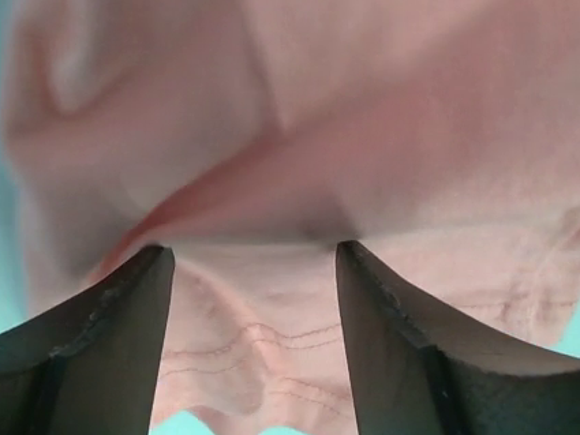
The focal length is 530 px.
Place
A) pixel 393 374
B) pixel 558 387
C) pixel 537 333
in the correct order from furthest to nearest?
pixel 537 333
pixel 393 374
pixel 558 387

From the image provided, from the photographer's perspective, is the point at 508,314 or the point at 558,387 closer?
the point at 558,387

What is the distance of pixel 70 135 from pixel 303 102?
0.055 m

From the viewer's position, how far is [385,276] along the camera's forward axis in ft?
0.385

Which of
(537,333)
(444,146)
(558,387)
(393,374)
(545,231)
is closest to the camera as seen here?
(558,387)

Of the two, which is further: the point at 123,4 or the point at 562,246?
the point at 562,246

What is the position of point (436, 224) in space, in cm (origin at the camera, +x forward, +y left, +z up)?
(15.6, -4.1, -0.1)

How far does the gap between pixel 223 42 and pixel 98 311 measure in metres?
0.061

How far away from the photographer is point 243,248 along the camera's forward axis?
14.9cm

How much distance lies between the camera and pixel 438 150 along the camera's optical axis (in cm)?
14.1

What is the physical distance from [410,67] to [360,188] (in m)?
0.033

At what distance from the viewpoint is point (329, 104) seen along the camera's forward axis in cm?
12.9

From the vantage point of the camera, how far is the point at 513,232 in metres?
0.166

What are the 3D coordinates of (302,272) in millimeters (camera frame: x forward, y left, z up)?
(160, -3, -16)

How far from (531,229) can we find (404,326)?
0.094 metres

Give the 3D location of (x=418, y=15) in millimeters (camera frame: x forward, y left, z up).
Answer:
(118, -28, 45)

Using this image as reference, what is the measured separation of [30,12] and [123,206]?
51mm

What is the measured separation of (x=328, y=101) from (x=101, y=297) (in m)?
0.068

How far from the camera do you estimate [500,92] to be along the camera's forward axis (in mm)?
136

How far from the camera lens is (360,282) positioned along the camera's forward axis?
124 millimetres

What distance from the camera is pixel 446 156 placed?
142 millimetres

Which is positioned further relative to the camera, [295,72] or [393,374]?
[295,72]

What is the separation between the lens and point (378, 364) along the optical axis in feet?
0.350
